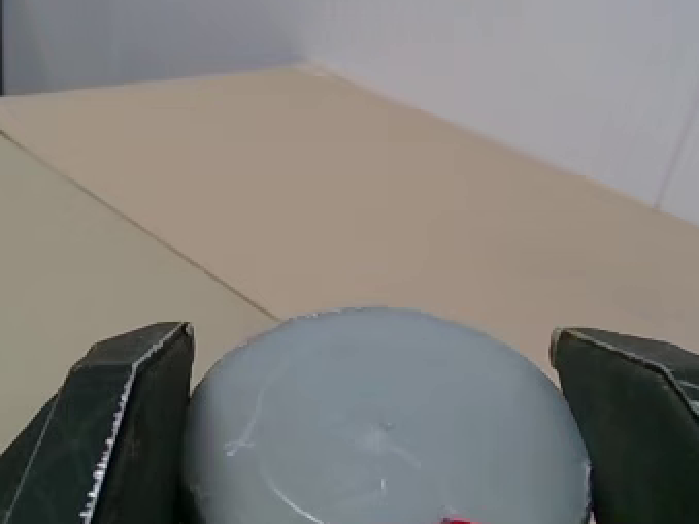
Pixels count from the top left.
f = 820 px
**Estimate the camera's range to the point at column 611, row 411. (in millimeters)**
84mm.

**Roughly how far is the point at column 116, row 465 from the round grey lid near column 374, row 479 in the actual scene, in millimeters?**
25mm.

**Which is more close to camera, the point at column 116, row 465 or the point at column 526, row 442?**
The point at column 116, row 465.

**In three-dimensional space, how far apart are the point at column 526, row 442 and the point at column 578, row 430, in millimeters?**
8mm.

